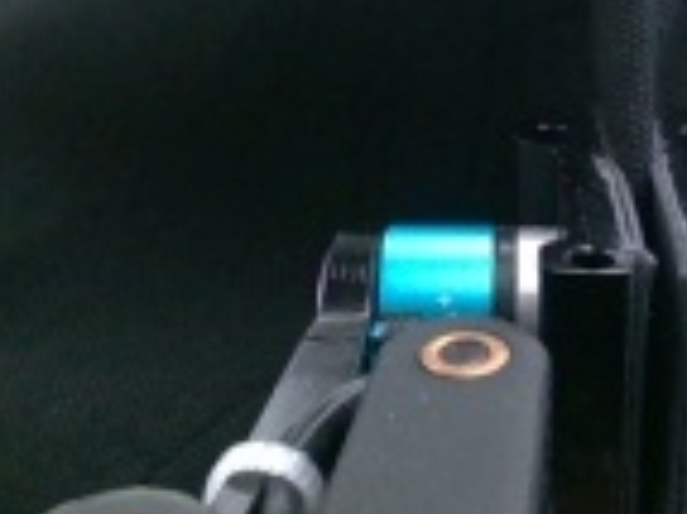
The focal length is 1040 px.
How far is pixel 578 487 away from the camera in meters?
0.090

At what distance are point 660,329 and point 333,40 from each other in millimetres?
65

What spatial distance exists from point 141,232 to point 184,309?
1.2 cm

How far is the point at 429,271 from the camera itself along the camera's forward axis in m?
0.090

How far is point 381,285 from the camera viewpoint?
0.090m

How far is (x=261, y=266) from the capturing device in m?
0.141

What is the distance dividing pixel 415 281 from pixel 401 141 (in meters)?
0.050

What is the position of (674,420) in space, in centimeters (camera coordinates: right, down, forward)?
(2.8, 1.4, 8.7)

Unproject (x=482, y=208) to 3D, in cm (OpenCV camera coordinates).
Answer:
(1.8, -0.6, 13.5)

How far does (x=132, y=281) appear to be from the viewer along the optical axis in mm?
144

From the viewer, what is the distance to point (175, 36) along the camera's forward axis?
0.444 ft

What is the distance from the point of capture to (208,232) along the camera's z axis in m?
0.143

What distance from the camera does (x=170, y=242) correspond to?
144mm

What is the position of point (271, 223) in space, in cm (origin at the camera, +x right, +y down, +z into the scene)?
(-0.9, -0.5, 14.2)

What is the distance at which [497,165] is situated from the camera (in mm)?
132
